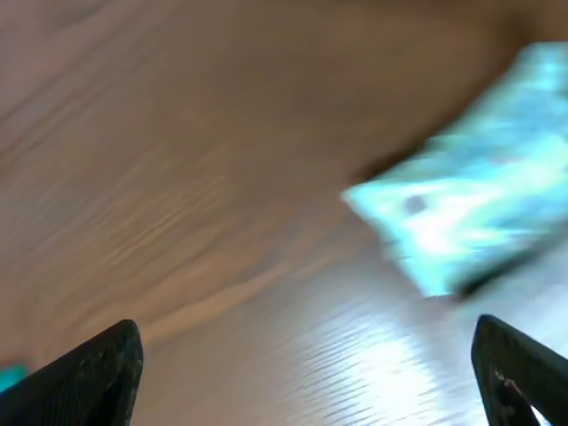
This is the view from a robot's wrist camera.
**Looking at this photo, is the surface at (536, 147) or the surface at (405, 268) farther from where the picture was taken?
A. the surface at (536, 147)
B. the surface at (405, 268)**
B.

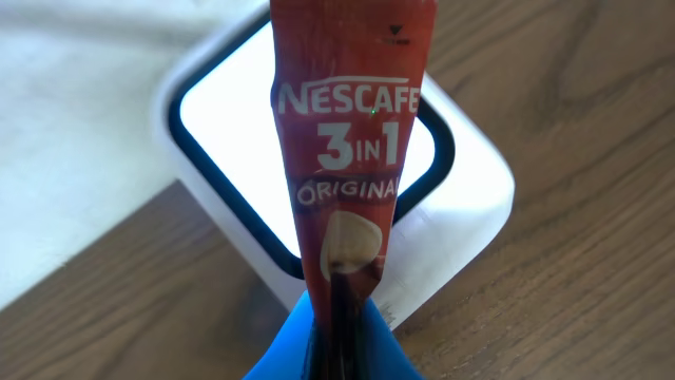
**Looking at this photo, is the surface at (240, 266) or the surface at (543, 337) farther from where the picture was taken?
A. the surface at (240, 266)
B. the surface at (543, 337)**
A.

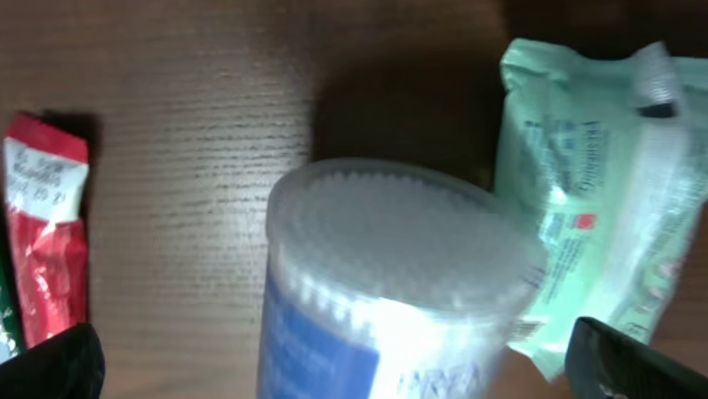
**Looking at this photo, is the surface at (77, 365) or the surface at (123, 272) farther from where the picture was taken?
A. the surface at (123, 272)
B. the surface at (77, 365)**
A.

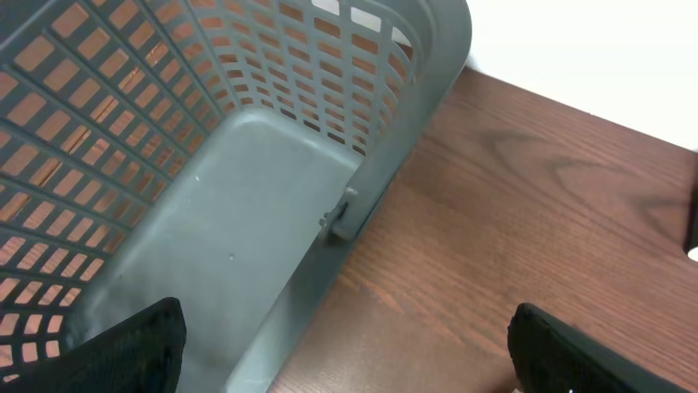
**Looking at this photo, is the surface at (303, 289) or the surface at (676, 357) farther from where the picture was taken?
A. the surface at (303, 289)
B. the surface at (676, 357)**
B.

